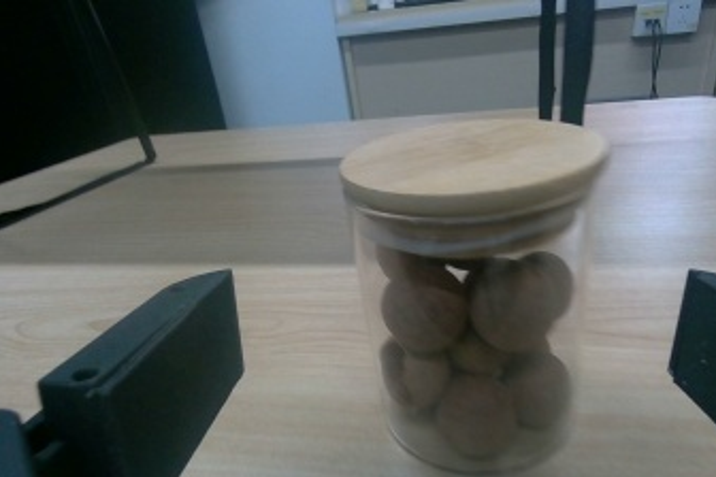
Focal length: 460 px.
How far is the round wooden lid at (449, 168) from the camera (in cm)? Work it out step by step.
Real size ≈ 6.7 cm
Endpoints: (341, 175), (603, 160)
Size in pixels = √((603 − 341)² + (175 − 160)²) = 262 px
Distance = focal length × real size ÷ size in pixels = 460 × 6.7 ÷ 262 = 11.8 cm
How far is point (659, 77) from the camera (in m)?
1.478
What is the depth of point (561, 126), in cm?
13.7
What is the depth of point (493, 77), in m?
1.587
